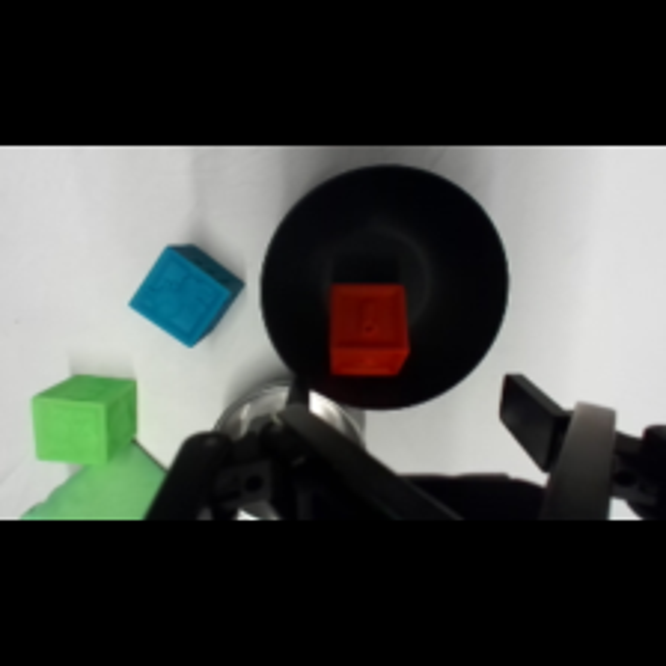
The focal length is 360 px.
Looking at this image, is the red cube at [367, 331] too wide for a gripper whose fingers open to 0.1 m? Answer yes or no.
No

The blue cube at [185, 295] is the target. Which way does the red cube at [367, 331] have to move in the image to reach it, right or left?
Left

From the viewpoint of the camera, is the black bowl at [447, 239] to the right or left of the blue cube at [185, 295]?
Right

